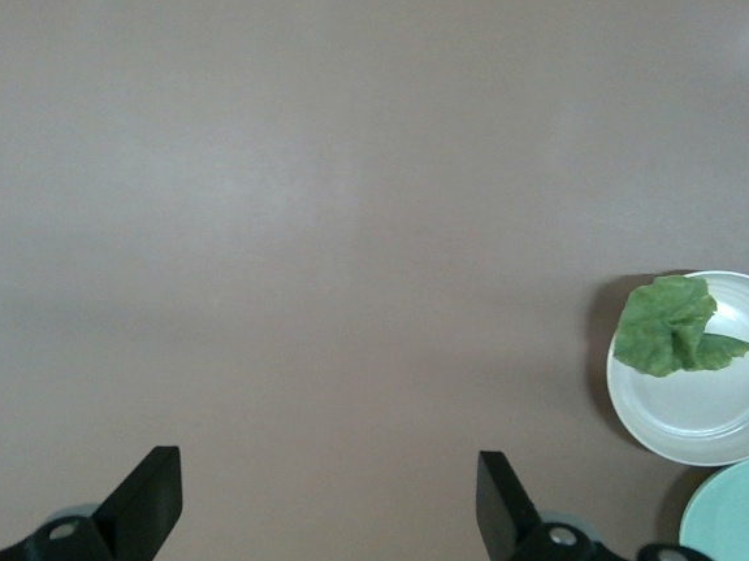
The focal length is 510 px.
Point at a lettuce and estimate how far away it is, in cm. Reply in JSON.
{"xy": [670, 330], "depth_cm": 50.2}
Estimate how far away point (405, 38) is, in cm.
51.4
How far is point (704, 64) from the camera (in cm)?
49.2
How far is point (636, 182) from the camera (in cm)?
50.7
